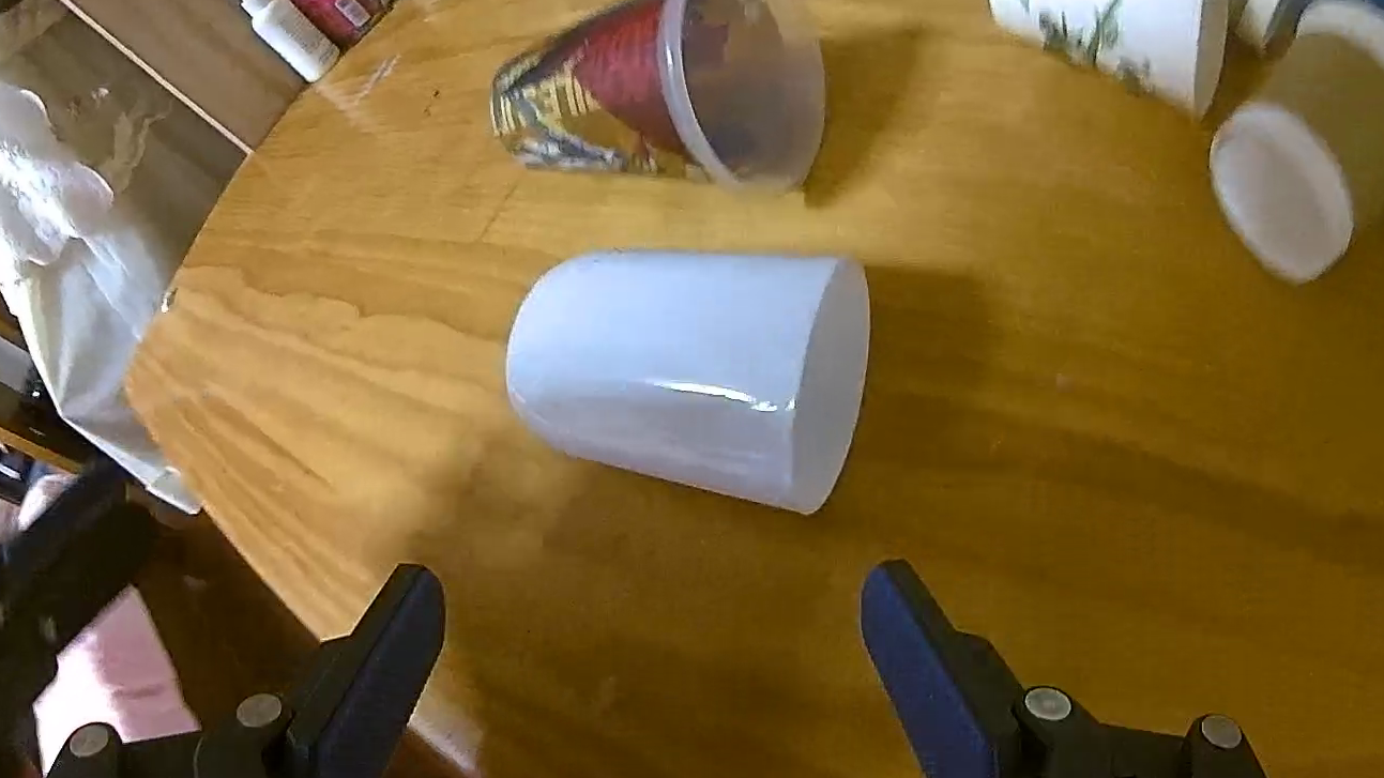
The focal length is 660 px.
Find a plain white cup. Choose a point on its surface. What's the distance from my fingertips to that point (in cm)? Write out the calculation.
Where the fingertips would meet: at (661, 577), depth ~ 12.9 cm
Plain white cup: at (689, 379), depth ~ 14.8 cm
Ahead = object depth - fingertip depth = 14.8 - 12.9 = 1.9 cm
Right of the fingertips ~ 0.6 cm
Down from the fingertips ~ -4.0 cm
Straight-line distance = sqrt(ahead**2 + right**2 + down**2) = sqrt(1.9**2 + 0.6**2 + (-4.0)**2) = 4.5 cm
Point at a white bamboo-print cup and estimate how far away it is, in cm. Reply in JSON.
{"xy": [1107, 10], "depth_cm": 14.8}
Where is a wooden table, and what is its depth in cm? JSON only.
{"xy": [1128, 550], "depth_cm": 13.5}
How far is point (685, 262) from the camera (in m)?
0.163
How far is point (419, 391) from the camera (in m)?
0.264
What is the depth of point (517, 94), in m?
0.225
